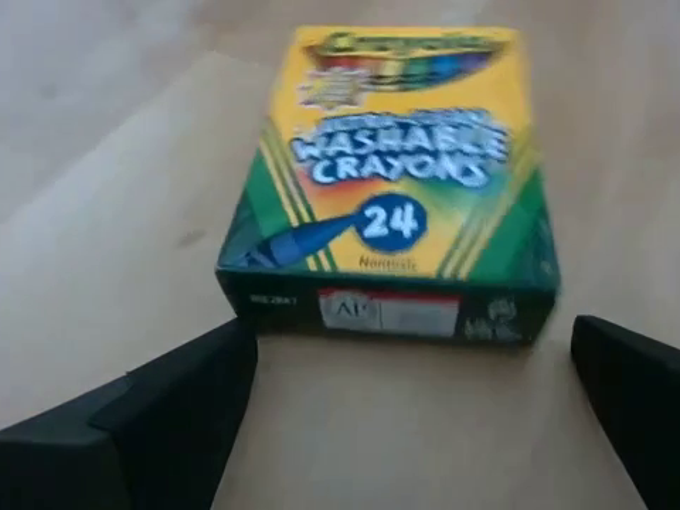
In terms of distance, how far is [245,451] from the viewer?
0.344ft

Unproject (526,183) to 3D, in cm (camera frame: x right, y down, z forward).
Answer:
(4.5, -1.7, 10.7)

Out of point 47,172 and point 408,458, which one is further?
point 47,172

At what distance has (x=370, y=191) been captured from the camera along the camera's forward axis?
10.8 cm

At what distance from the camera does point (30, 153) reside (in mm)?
169

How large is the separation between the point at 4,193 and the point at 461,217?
0.484 ft

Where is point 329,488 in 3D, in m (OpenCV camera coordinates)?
(-0.002, 0.051, 0.099)

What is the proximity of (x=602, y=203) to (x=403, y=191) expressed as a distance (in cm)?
8.1

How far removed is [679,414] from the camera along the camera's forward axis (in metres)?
0.070

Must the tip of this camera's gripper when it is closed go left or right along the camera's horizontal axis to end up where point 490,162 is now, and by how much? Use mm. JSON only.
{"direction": "right", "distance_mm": 19}

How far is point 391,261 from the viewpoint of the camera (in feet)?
0.314

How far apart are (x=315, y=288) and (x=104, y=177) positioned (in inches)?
3.97

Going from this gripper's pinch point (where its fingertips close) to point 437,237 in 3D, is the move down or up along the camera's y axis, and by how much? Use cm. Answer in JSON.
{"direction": "up", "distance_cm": 2.4}

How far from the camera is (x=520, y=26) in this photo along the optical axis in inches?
8.39

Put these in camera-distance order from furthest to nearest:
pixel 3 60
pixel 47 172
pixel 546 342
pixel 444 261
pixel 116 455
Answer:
pixel 3 60 → pixel 47 172 → pixel 546 342 → pixel 444 261 → pixel 116 455

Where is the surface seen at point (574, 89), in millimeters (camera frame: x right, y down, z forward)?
(97, -68, 182)

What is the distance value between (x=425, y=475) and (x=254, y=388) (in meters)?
0.045

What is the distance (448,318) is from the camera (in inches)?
4.03

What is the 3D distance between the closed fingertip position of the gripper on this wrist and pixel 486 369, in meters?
0.021

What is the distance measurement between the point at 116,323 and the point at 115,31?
0.158 m

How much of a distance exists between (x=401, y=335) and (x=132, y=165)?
0.367 feet

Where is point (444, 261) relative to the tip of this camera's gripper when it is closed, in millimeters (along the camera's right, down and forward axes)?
(3, -19, -13)

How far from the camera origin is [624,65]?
19.2 cm

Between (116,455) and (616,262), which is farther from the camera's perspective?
(616,262)

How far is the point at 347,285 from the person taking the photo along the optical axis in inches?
3.81

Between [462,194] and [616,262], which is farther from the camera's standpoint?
[616,262]

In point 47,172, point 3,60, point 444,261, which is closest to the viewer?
point 444,261
